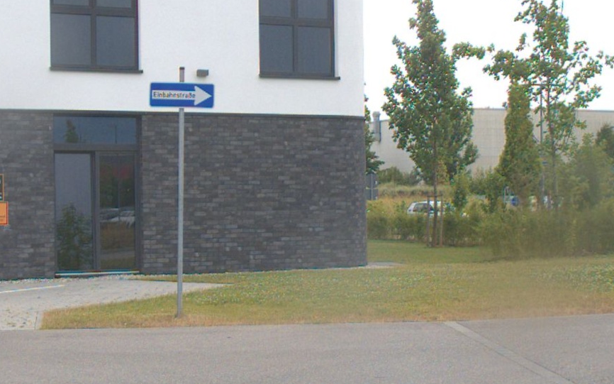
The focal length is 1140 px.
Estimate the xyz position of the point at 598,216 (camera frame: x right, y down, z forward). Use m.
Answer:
(6.21, 0.49, 24.99)

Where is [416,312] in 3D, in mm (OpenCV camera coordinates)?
(1351, 1423, 14335)

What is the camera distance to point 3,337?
39.7 feet

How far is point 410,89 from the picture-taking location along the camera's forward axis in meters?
32.7

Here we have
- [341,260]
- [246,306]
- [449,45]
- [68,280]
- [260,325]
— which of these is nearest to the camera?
[260,325]

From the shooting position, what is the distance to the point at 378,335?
12.5 m

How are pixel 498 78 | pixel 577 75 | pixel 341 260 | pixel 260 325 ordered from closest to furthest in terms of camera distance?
pixel 260 325 → pixel 341 260 → pixel 577 75 → pixel 498 78

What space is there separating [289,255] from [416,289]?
19.4ft

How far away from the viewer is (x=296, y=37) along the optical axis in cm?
2256

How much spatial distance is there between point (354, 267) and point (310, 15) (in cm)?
492

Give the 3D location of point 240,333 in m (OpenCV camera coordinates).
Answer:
(-0.73, 1.48, 12.45)

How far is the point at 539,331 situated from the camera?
1269cm

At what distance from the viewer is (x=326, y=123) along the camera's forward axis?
894 inches

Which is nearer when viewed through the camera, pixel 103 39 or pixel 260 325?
pixel 260 325

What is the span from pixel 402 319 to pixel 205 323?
2368 millimetres

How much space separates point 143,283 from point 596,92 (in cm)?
1247

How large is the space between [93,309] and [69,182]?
6063 millimetres

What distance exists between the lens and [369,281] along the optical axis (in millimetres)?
18422

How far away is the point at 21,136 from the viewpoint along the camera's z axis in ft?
65.7

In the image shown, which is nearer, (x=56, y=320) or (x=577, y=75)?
(x=56, y=320)

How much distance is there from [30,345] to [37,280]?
8.78 m

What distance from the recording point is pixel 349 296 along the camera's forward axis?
16036mm
